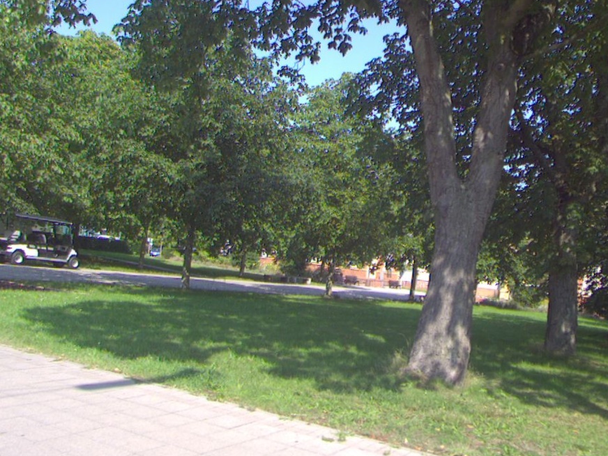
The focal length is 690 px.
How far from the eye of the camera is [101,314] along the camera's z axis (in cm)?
1219

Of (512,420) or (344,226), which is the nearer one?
(512,420)

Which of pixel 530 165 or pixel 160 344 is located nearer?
pixel 160 344

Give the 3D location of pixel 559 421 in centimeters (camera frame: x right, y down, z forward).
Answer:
(258, 188, 664)

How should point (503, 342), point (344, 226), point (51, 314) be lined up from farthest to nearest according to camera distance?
point (344, 226), point (503, 342), point (51, 314)

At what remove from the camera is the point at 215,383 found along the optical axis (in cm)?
692

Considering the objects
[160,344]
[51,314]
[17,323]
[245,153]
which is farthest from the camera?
[245,153]

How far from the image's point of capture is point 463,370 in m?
7.73

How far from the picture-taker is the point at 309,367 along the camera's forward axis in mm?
8430

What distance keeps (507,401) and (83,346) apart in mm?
5031

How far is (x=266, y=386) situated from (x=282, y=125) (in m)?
16.0

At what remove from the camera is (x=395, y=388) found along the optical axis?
739 centimetres

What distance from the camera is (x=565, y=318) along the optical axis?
41.2 feet

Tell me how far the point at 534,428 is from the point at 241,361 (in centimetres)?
366

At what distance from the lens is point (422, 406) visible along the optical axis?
6.70 metres

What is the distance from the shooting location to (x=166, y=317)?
41.8 feet

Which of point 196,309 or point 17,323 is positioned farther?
point 196,309

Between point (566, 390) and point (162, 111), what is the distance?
14.9 metres

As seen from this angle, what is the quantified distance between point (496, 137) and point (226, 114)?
43.1 ft

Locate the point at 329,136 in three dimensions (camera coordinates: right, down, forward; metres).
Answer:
(1.12, -3.64, 29.13)

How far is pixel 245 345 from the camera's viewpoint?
33.0 feet

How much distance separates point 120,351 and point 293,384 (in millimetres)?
2266

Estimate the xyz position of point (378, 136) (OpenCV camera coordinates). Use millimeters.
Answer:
(1760, -2048, 16200)
